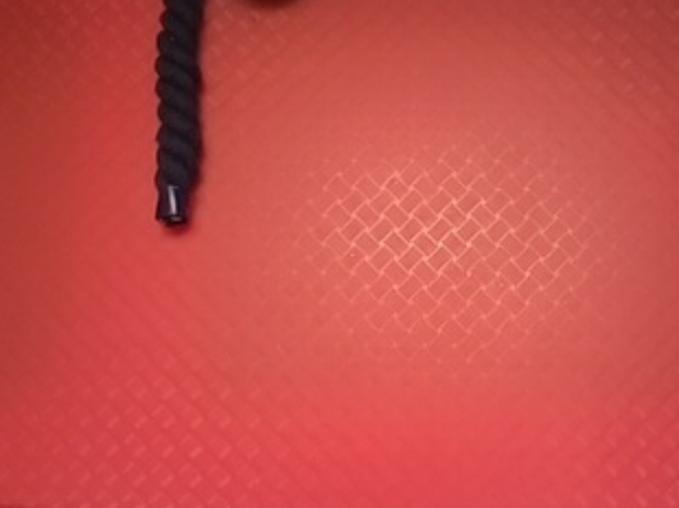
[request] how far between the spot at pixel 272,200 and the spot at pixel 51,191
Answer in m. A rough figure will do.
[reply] 0.10
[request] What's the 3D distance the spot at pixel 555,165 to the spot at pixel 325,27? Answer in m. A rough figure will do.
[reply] 0.12
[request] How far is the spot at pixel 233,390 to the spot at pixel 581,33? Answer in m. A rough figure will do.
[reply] 0.22
